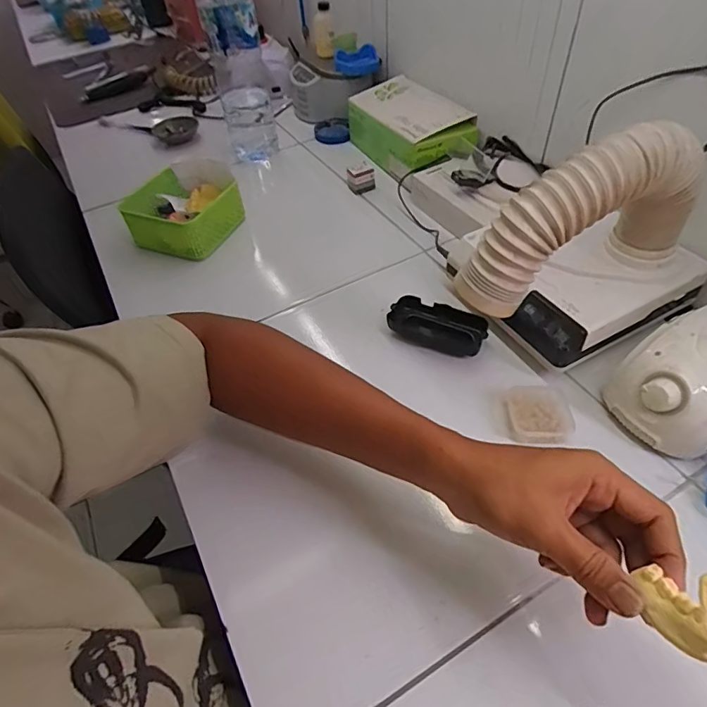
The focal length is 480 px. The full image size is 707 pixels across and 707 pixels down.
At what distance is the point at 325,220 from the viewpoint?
909mm

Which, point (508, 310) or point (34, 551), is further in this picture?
point (508, 310)

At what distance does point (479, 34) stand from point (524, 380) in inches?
20.38

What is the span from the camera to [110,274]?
0.881 m

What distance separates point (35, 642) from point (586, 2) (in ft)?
2.421

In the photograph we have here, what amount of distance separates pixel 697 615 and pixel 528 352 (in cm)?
29.4

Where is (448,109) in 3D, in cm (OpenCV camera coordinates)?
(14.8, -38.1, 74.3)

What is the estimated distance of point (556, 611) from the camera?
360 millimetres

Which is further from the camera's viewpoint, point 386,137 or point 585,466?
point 386,137

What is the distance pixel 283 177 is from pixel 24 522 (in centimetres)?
71.5

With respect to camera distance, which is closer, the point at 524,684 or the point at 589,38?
the point at 524,684

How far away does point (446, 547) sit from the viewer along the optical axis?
0.402 m

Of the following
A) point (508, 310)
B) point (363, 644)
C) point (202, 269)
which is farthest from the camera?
point (202, 269)

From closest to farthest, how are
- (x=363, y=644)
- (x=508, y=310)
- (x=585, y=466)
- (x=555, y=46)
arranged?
(x=585, y=466), (x=363, y=644), (x=508, y=310), (x=555, y=46)

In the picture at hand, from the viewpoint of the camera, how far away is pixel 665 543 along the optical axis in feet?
0.939

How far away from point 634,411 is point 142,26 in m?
1.659

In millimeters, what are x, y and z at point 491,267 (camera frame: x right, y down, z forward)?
(120, -75, 416)

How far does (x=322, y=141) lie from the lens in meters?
0.932

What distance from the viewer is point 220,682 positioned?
0.372 metres

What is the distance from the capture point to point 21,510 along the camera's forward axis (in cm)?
24.1

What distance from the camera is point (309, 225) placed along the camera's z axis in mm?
920

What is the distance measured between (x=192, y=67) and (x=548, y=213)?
1.180 m

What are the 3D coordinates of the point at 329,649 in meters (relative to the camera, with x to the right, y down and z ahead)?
(-0.018, 0.223, 0.359)
